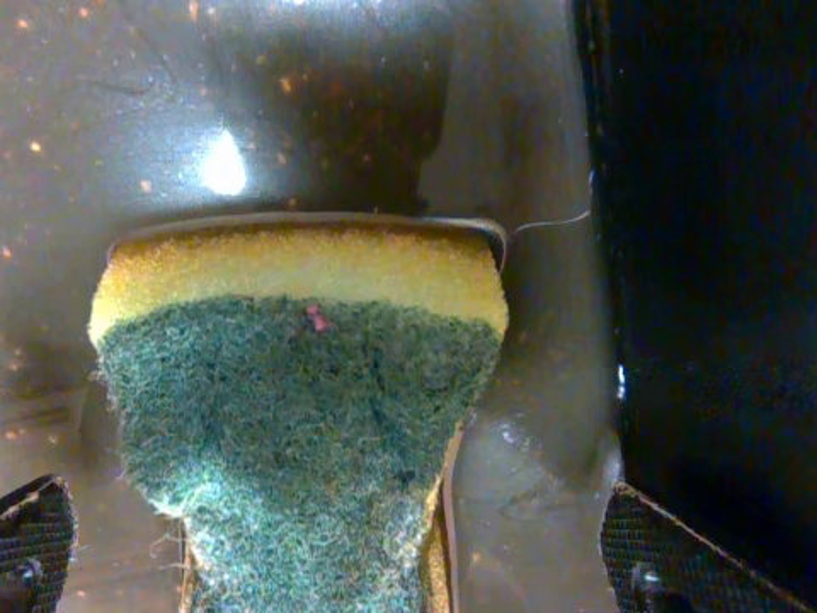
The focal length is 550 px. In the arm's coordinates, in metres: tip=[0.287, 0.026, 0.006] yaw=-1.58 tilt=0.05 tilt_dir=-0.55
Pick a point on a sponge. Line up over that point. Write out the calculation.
Sponge: at (298, 390)
Spot straight below the gripper: (334, 507)
Error right in the picture: about -0.005 m
Error up in the picture: about 0.028 m
Picture right, in the arm's axes = (cos(yaw), sin(yaw)) = (cos(-1.58), sin(-1.58)) = (-0.009, -1.000)
Picture up, in the arm's axes = (-sin(yaw), cos(yaw)) = (1.000, -0.009)
Move = error right * picture right + error up * picture up = -0.005 * (-0.009, -1.000) + 0.028 * (1.000, -0.009) = (0.028, 0.005) m
New position = tip + move = (0.287, 0.026) + (0.028, 0.005) = (0.315, 0.031) m
Length of the move = sqrt(0.028^2 + 0.005^2) = 0.028 m
Lined up to begin with (within 0.02 m)? 0.028 >= 0.02, so no
